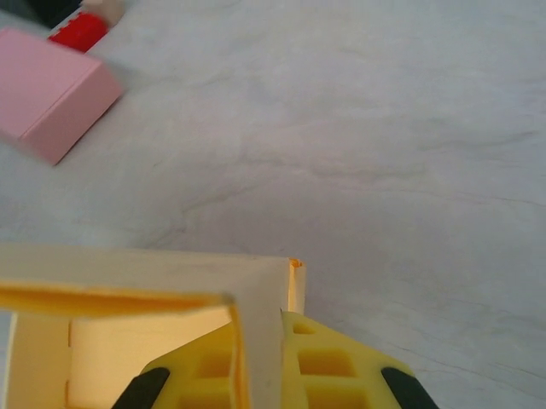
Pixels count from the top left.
The distance from the camera to pixel x=16, y=162 is 331 mm.
In this image, the depth of pixel x=91, y=325 is roughly 216 mm.
The estimated depth of pixel x=508, y=141 from the camera is 269 mm.
Depth-wise, of pixel x=159, y=199 and pixel x=538, y=306, the nearer is pixel x=538, y=306.
From the camera, pixel x=49, y=164 is more distant than pixel x=408, y=290 by 98 mm.
Pixel x=508, y=141 and pixel x=91, y=325 are 340 mm apart.
